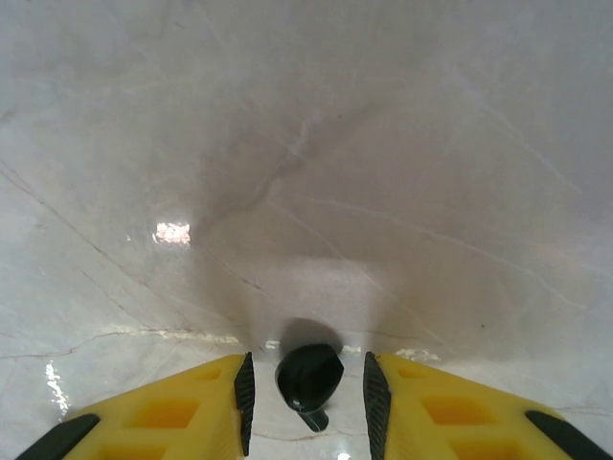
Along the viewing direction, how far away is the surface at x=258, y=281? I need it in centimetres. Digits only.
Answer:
8.4
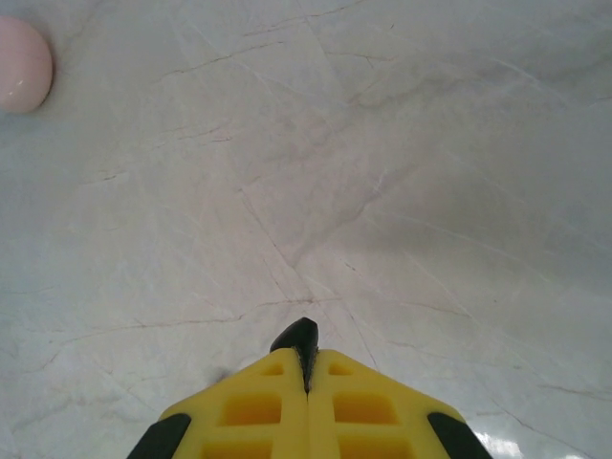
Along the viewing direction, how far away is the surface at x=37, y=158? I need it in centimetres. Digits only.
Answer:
22.0
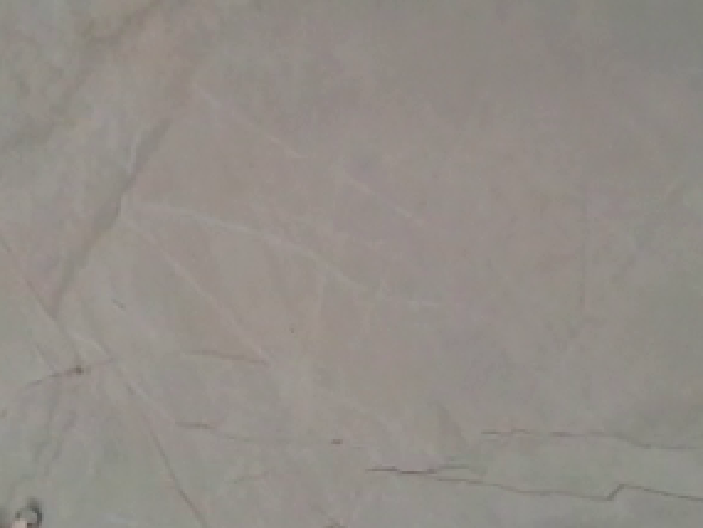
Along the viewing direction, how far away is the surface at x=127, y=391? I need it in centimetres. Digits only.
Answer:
23.4
